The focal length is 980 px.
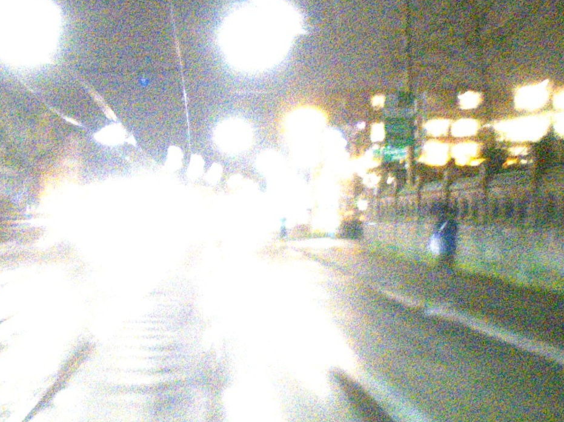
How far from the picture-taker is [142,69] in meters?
35.0

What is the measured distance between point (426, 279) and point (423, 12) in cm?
1194

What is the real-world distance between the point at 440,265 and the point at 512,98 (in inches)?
381

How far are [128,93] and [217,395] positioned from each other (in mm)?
27479

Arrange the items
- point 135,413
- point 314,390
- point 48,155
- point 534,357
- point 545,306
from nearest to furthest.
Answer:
point 135,413 < point 314,390 < point 534,357 < point 545,306 < point 48,155

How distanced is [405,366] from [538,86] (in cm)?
2141

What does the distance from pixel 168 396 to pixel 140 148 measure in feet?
89.9

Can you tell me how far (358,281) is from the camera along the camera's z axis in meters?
25.8

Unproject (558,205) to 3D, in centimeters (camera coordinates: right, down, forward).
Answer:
(542, -10, 1958)

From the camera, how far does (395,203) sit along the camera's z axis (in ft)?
112

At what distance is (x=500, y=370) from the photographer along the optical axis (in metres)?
10.6

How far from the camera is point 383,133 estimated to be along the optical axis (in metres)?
32.9

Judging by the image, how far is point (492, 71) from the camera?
3153cm

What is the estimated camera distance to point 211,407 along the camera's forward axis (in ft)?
26.5

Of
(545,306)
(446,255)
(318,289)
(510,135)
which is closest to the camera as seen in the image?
(545,306)

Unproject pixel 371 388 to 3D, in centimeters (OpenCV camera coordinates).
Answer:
(83, 156, 908)

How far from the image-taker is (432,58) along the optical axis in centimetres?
3110

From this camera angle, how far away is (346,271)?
28.5 metres

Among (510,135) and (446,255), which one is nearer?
(446,255)

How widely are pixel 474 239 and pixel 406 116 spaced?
902 cm

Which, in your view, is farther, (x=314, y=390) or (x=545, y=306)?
(x=545, y=306)

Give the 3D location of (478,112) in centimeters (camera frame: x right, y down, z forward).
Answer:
(629, -303, 3184)
